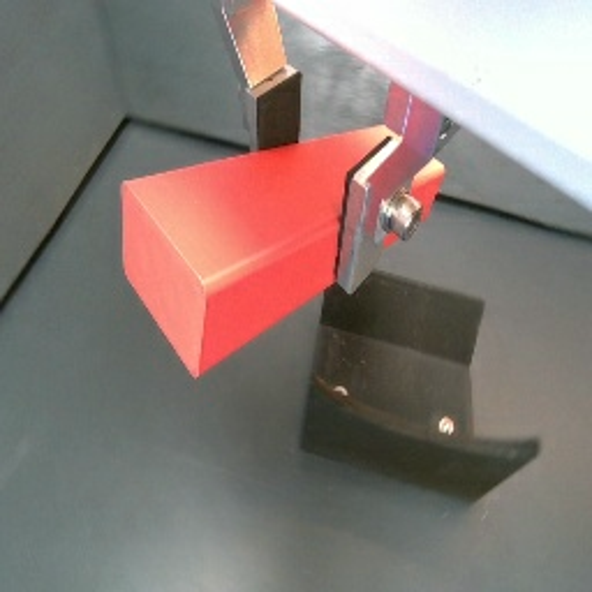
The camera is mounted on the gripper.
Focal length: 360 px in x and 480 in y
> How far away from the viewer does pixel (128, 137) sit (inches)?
approx. 15.6 in
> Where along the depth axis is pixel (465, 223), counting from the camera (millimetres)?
approx. 365 mm
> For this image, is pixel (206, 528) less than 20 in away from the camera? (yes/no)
yes
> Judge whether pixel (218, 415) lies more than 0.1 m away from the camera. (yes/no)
yes
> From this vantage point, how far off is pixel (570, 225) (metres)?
approx. 0.359 m
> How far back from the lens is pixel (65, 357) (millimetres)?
approx. 273 mm
